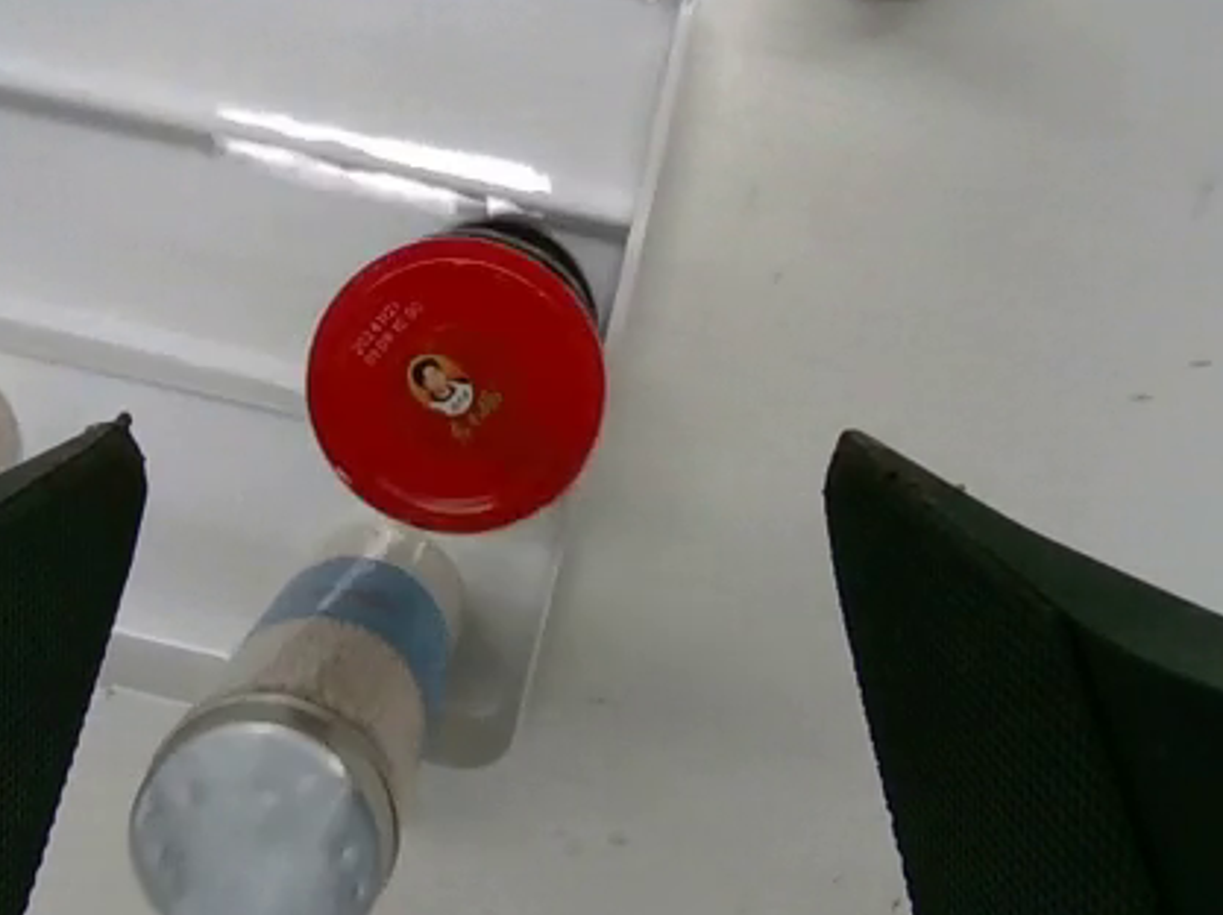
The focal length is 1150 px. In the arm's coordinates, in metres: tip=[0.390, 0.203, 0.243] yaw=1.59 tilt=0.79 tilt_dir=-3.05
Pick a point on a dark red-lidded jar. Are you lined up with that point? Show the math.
Dark red-lidded jar: at (453, 365)
Going straight down, the gripper lands at: (529, 357)
Gap right in the picture ~ -0.016 m
Gap up in the picture ~ -0.003 m
Picture right, in the arm's axes = (cos(yaw), sin(yaw)) = (cos(1.59), sin(1.59)) = (-0.019, 1.000)
Picture up, in the arm's axes = (-sin(yaw), cos(yaw)) = (-1.000, -0.019)
Move = gap right * picture right + gap up * picture up = -0.016 * (-0.019, 1.000) + (-0.003) * (-1.000, -0.019) = (0.003, -0.016) m
New position = tip + move = (0.390, 0.203) + (0.003, -0.016) = (0.393, 0.187) m
Length of the move = sqrt(0.003**2 + (-0.016)**2) = 0.016 m
Lined up (within 0.02 m)? 0.016 < 0.02, so yes
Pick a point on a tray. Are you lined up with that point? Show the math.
Tray: at (139, 80)
Going straight down, the gripper lands at: (529, 357)
Gap right in the picture ~ -0.139 m
Gap up in the picture ~ 0.073 m
Picture right, in the arm's axes = (cos(yaw), sin(yaw)) = (cos(1.59), sin(1.59)) = (-0.019, 1.000)
Picture up, in the arm's axes = (-sin(yaw), cos(yaw)) = (-1.000, -0.019)
Move = gap right * picture right + gap up * picture up = -0.139 * (-0.019, 1.000) + 0.073 * (-1.000, -0.019) = (-0.070, -0.140) m
New position = tip + move = (0.390, 0.203) + (-0.070, -0.140) = (0.320, 0.063) m
Length of the move = sqrt((-0.070)**2 + (-0.140)**2) = 0.157 m
Lined up (within 0.02 m)? 0.157 >= 0.02, so no
